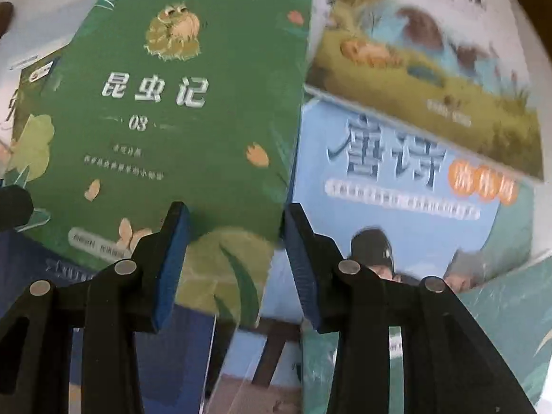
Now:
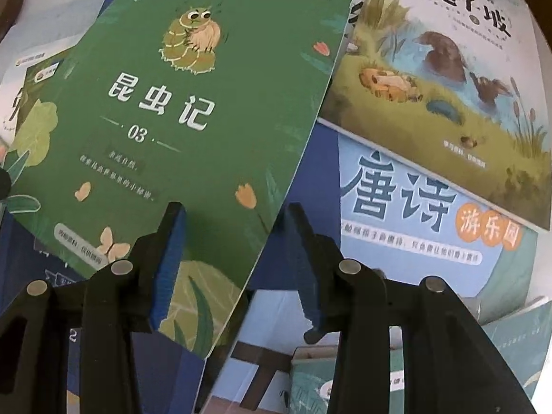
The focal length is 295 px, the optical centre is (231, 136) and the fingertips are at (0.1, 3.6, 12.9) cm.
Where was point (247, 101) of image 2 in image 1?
[235, 75]
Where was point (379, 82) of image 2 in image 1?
[360, 52]
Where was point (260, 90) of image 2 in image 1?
[246, 64]
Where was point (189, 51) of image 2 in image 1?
[173, 42]
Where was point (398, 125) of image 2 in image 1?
[381, 89]
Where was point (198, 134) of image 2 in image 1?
[198, 110]
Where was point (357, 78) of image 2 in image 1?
[338, 49]
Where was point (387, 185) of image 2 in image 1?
[376, 147]
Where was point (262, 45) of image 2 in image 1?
[246, 25]
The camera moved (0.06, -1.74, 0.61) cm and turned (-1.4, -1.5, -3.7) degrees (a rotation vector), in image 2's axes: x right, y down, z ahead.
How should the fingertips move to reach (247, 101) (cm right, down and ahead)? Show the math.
Same point in image 1: (235, 75)
Lens distortion: small
With the camera's turn undone = (235, 75) rotated by (1.4, 1.5, 3.7) degrees = (247, 68)
Shift in y = 68 − 101 = -33 px
Pixels from centre = 68 − 136 = -68 px
Depth = (focal length × move down − pixels from centre × move ahead) / shift = (295 × (-1.74) − (-68) × 0.61) / (-33) = (-513.3 − (-41.48)) / (-33) = -471.82 / (-33) = 14.3 cm
Right of the camera = (x − centre x) × depth / focal length = (247 − 231) × 14.3 / 295 = 0.8 cm
Down from the camera = (y − centre y) × depth / focal length = (101 − 136) × 14.3 / 295 = -1.7 cm
From the fingertips = (right, down, depth) − fingertips = (0.8, -1.7, 14.3) − (0.1, 3.6, 12.9) = (0.7, -5.3, 1.4) cm
Between the fingers? no
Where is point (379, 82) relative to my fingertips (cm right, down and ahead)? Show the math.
Same point in image 1: (360, 52)
Lens distortion: too large to triangulate
Estimated depth ≈ 14.2 cm
Right of the camera ≈ 7.9 cm
Down from the camera ≈ -2.9 cm
From the fingertips = (right, down, depth) − fingertips = (7.9, -2.9, 14.2) − (0.1, 3.6, 12.9) = (7.8, -6.5, 1.3) cm
Between the fingers? no
